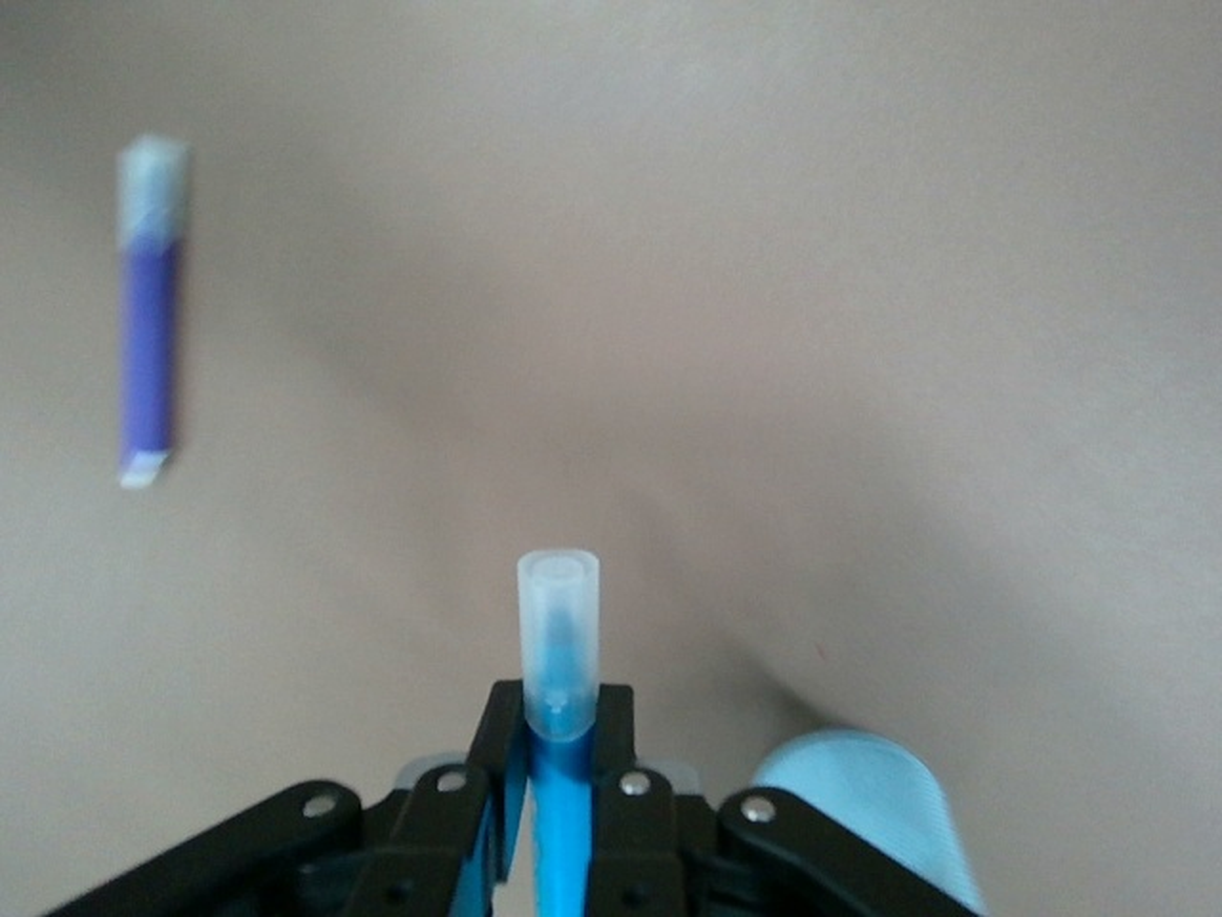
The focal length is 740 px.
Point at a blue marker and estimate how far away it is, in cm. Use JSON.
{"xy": [155, 161], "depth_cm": 27.4}
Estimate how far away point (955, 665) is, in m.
0.292
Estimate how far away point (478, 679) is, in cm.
33.0
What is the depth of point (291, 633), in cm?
33.9
